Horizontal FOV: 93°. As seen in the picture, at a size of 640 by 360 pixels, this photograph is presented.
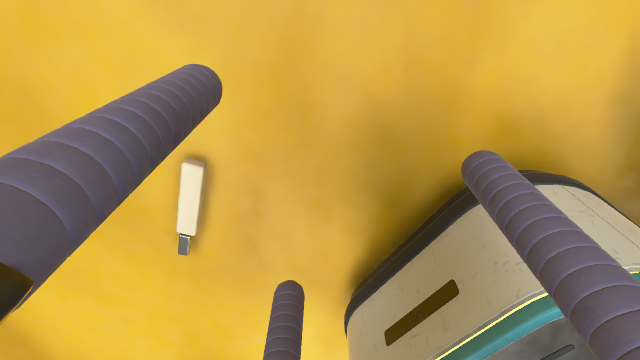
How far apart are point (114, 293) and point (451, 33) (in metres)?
0.810

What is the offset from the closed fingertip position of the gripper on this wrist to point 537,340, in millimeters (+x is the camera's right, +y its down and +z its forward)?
(214, 155, 162)

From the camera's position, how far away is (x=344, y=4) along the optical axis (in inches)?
15.00

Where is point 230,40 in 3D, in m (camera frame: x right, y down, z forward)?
(-0.118, -0.185, 0.404)

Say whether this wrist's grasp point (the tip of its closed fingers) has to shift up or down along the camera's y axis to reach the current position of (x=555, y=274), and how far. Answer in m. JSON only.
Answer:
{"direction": "down", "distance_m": 0.019}

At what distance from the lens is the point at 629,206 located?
1.741ft

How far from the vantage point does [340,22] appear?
1.284ft

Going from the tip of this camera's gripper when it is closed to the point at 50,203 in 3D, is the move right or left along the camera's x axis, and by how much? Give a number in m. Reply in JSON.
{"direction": "left", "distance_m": 0.040}

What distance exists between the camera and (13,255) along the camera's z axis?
0.119ft

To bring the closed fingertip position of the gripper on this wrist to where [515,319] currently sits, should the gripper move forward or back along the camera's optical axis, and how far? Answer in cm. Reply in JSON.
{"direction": "forward", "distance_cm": 16.0}

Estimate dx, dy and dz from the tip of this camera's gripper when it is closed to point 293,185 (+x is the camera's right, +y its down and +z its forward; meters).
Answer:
(-0.047, 0.005, 0.378)

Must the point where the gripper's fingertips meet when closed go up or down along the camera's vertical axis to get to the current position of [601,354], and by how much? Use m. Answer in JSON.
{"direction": "down", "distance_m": 0.031}

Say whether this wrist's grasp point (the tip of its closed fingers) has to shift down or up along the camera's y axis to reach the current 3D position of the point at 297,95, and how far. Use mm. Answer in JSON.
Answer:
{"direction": "up", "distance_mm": 126}

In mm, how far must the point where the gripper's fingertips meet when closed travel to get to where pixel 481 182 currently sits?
64

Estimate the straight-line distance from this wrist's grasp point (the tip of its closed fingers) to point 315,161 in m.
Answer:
0.356

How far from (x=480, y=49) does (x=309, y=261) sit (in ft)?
1.505

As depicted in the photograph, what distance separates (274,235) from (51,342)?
69.5 centimetres

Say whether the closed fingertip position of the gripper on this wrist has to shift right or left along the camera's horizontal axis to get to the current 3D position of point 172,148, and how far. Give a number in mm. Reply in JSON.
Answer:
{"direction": "left", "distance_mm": 39}

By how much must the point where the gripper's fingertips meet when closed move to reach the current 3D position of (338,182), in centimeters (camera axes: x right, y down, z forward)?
(2.9, 0.0, 37.4)

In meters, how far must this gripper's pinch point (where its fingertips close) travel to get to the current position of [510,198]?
0.073
